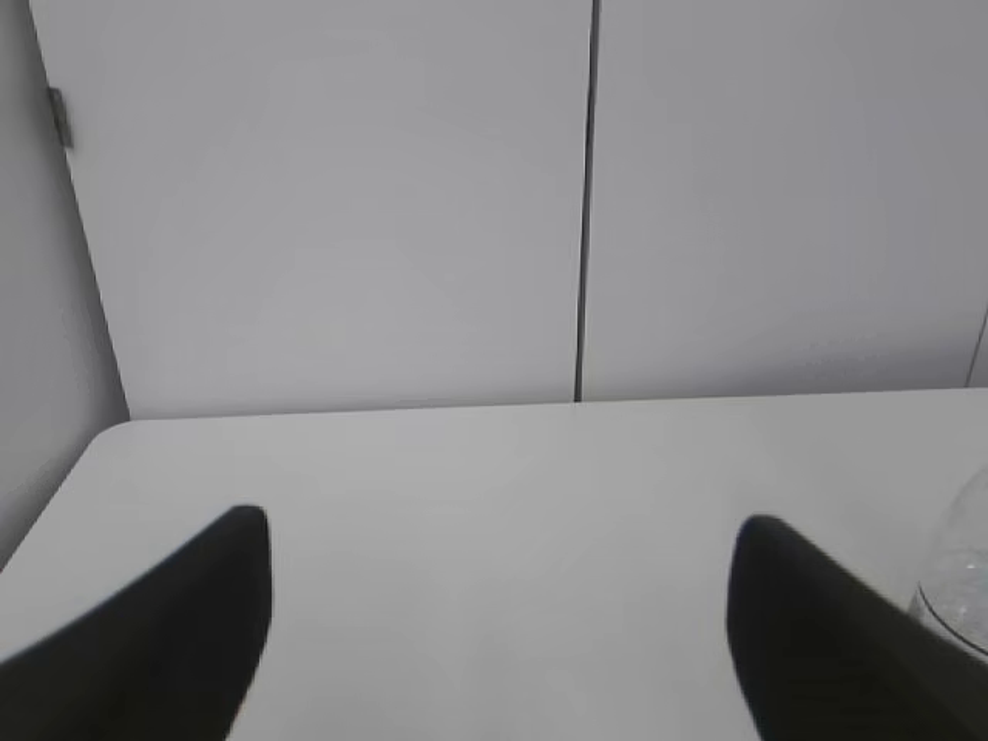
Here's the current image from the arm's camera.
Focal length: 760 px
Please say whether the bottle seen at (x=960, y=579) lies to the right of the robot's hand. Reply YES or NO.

YES

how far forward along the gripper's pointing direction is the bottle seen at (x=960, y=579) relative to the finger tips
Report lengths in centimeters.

Something like 15.0 cm.

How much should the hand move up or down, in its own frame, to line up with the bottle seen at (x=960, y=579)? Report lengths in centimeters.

Go 11.9 cm down.

